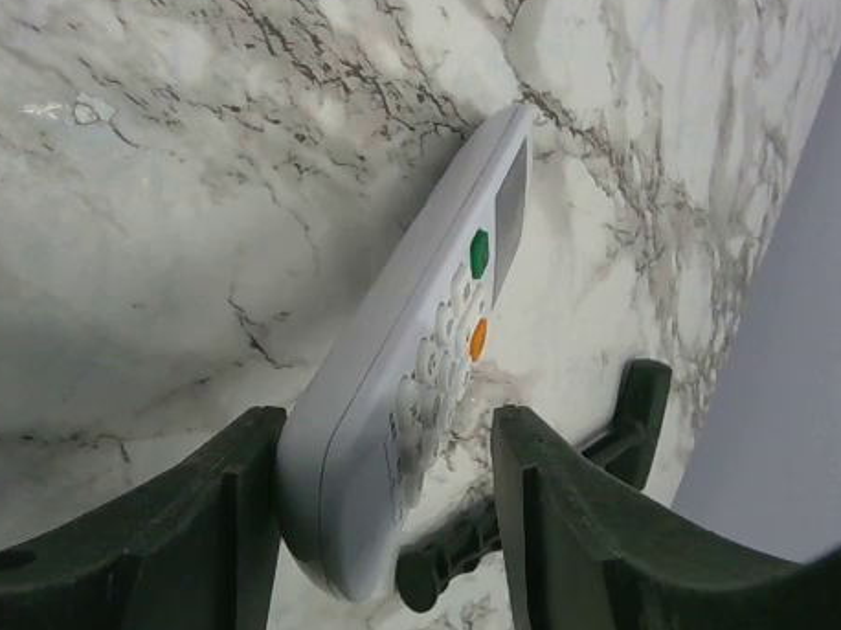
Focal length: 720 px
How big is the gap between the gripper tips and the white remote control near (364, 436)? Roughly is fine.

1 inch.

